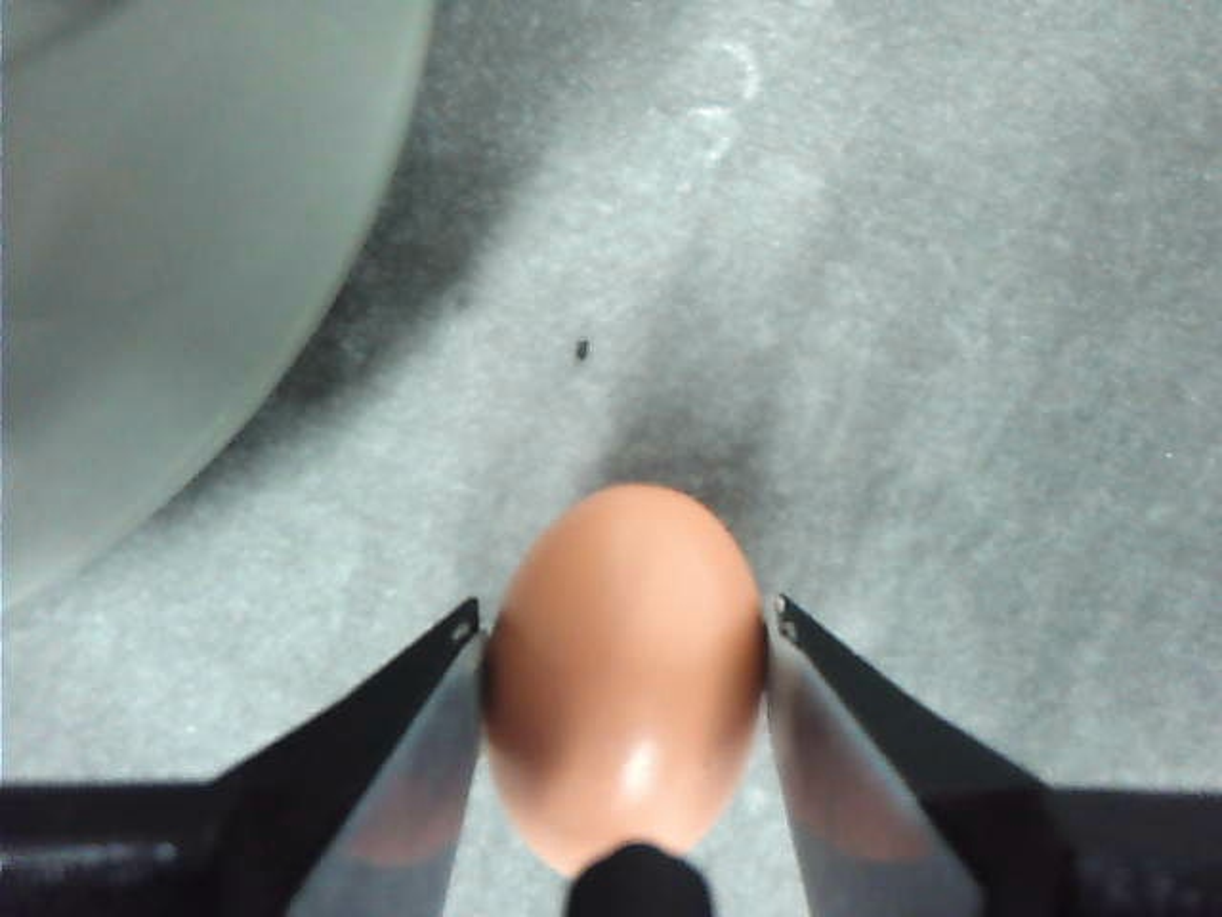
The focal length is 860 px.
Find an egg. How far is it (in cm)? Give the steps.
Pixel: (625, 648)
Edge pixels: (485, 679), (762, 679)
Size in the image = 762 − 485 = 277 px
Physical size ≈ 3.8 cm
Distance = focal length × physical size / size in the image = 860 × 3.8 / 277 = 11.8 cm
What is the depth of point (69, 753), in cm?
16.5
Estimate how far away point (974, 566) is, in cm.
15.2
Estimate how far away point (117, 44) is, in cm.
14.4
